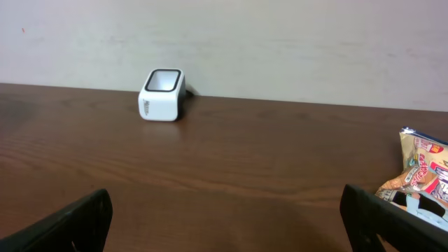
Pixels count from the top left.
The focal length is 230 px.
Compared with the fingertips, the packet at (416, 191) sits off to the side by 237 mm right.
Depth-wise, along the approach, the packet at (416, 191) lies in front of the fingers by 147 mm.
